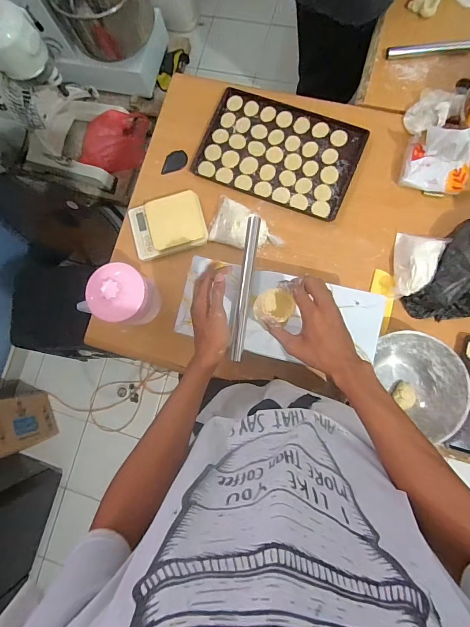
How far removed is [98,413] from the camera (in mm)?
1544

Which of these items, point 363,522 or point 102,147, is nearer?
point 363,522

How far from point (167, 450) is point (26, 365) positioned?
1417 mm

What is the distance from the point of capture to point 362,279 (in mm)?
795

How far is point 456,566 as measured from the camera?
36.6cm

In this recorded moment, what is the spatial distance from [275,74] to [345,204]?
51.95 inches

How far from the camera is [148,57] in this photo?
1560mm

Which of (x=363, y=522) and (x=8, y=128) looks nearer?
(x=363, y=522)

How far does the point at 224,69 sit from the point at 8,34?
1.03 m

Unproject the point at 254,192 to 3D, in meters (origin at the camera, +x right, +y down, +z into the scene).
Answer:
(0.047, -0.290, 0.830)

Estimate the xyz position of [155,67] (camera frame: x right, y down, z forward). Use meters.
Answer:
(-0.376, -1.168, 1.639)

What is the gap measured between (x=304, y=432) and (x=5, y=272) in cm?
154.7

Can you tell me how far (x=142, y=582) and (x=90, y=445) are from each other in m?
1.46

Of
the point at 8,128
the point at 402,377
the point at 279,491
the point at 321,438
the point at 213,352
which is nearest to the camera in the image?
the point at 279,491

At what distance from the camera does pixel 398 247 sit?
0.77m

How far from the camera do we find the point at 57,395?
1.55 meters

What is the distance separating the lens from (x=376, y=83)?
830mm

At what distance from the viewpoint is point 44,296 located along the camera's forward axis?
1365 mm

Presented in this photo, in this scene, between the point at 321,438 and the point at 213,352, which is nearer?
the point at 321,438

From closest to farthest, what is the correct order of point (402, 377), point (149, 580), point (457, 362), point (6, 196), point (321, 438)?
point (149, 580), point (321, 438), point (457, 362), point (402, 377), point (6, 196)

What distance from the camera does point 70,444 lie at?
151.6 cm

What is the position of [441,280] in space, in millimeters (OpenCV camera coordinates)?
(423, -67, 710)

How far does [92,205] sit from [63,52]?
0.59 m
